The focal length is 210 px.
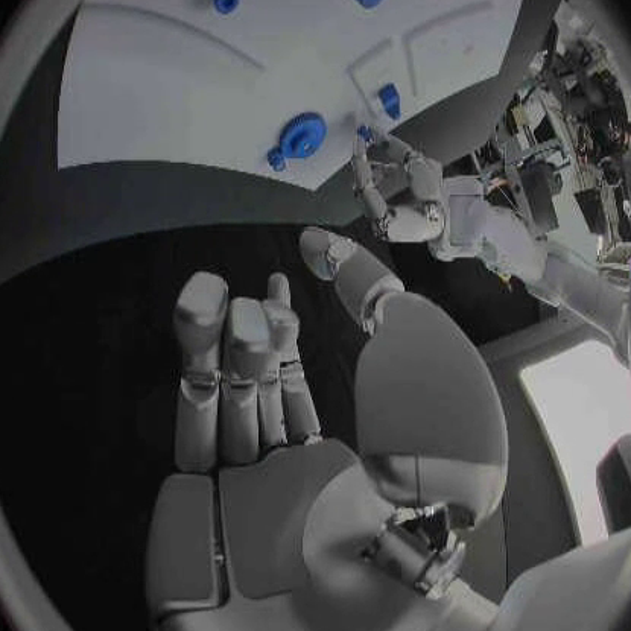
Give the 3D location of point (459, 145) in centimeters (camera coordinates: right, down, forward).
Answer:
(41.5, -40.2, 42.7)

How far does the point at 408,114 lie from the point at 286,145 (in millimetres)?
215

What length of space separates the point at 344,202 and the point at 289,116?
0.415m

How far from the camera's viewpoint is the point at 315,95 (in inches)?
6.83

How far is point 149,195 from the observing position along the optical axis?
0.585 ft

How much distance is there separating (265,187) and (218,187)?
8.8cm

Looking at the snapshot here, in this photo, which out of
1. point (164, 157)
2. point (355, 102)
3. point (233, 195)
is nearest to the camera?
point (164, 157)

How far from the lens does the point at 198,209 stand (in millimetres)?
261

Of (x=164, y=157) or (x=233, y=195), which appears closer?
(x=164, y=157)

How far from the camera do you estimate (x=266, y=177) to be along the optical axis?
0.286 meters

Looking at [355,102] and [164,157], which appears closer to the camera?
[164,157]

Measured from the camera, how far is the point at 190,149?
163 millimetres

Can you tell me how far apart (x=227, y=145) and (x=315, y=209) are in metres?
0.356

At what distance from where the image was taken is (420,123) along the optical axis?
29.3 cm

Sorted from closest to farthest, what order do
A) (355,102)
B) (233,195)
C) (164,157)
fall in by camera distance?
(164,157) → (355,102) → (233,195)

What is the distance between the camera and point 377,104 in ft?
0.709

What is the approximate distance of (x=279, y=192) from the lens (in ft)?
1.140

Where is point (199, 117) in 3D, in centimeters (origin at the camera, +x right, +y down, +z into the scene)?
(-10.6, -14.5, 13.7)

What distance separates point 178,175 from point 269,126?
11.3 cm

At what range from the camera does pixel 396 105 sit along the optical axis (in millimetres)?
209

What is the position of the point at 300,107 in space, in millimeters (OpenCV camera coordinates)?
(-18, -185, 183)

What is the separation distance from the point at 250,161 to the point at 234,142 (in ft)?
0.145
